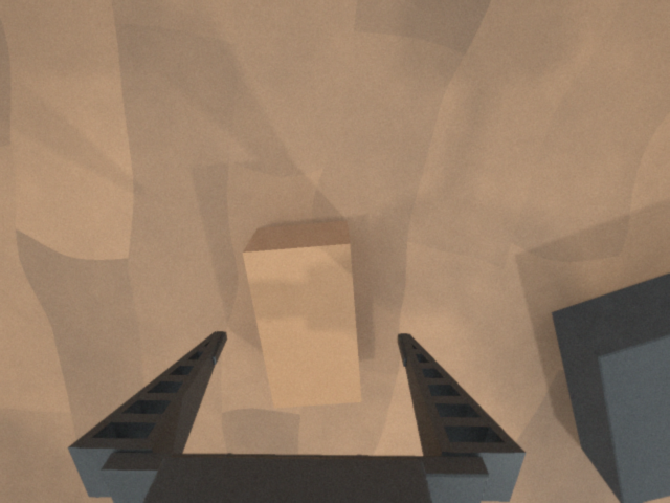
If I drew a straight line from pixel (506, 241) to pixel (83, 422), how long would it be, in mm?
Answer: 320 mm
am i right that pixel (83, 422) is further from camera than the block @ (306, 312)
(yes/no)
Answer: yes
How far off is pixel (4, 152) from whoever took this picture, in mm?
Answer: 186 mm
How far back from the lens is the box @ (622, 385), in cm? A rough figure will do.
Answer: 19 cm
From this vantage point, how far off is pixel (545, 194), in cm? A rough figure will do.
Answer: 20 cm
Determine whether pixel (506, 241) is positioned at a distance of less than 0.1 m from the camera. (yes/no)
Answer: no
